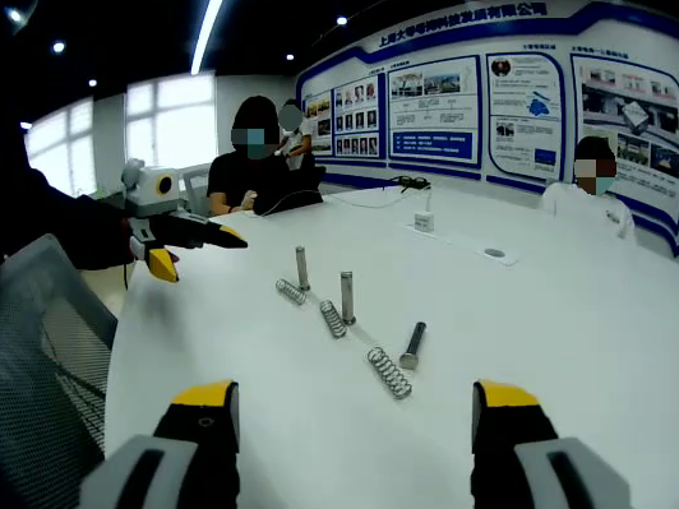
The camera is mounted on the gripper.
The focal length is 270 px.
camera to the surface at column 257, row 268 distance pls 16.4 inches
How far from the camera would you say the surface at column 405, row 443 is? 5.6 inches
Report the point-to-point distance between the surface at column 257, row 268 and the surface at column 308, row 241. 5.3 inches
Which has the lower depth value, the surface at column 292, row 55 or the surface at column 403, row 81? The surface at column 403, row 81
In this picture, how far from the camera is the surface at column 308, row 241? 20.5 inches
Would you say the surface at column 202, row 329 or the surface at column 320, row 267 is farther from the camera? The surface at column 320, row 267
